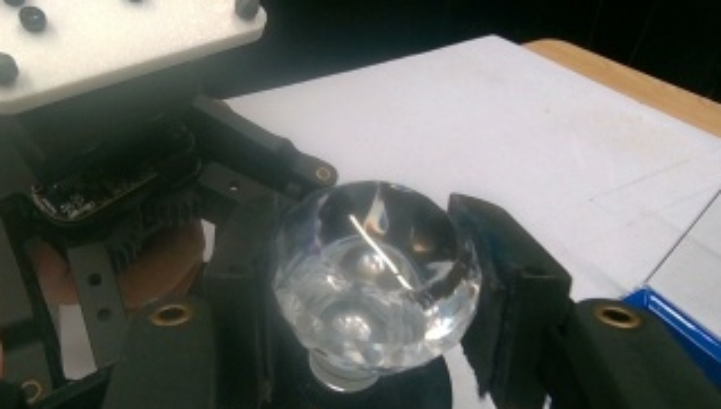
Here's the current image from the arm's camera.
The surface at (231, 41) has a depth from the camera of 108 millimeters.
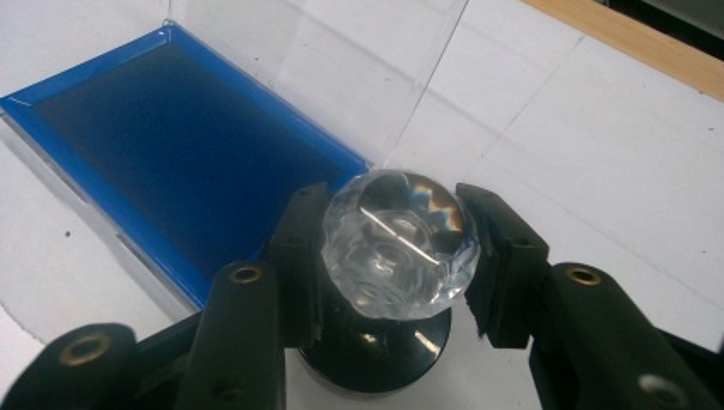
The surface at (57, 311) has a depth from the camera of 127 millimeters.
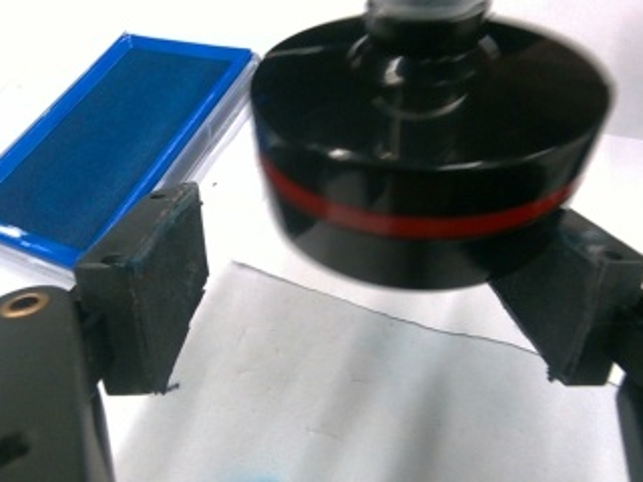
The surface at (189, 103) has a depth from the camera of 205 millimeters.
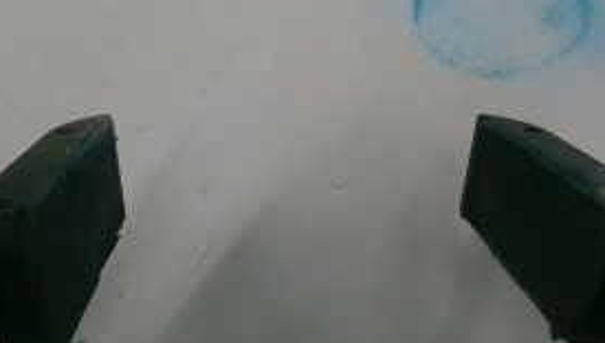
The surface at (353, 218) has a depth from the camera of 118 millimeters.
